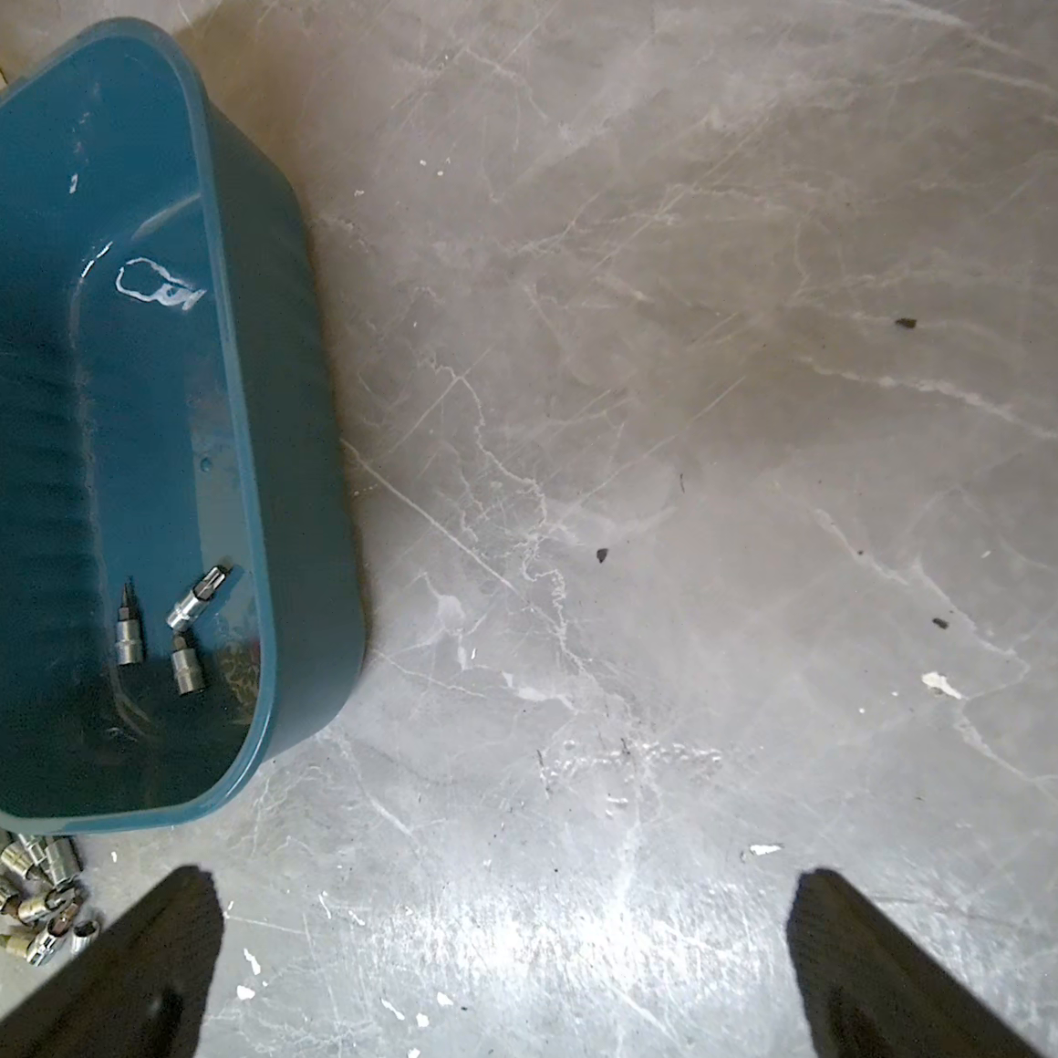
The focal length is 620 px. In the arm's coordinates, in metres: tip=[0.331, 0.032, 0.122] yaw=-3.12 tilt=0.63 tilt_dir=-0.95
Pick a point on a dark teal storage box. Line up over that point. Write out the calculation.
Dark teal storage box: pixel (124, 439)
Where the gripper would land: (626, 727)
Error right in the image: about -0.232 m
Error up in the image: about 0.104 m
Image right, in the arm's axes = (cos(yaw), sin(yaw)) = (cos(-3.12), sin(-3.12)) = (-1.000, -0.022)
Image up, in the arm's axes = (-sin(yaw), cos(yaw)) = (0.022, -1.000)
Move = error right * image right + error up * image up = -0.232 * (-1.000, -0.022) + 0.104 * (0.022, -1.000) = (0.234, -0.099) m
Target = tip + move = (0.331, 0.032) + (0.234, -0.099) = (0.565, -0.067) m
Length of the move = sqrt(0.234^2 + (-0.099)^2) = 0.254 m
Already lined up (within 0.02 m)? 0.254 >= 0.02, so no
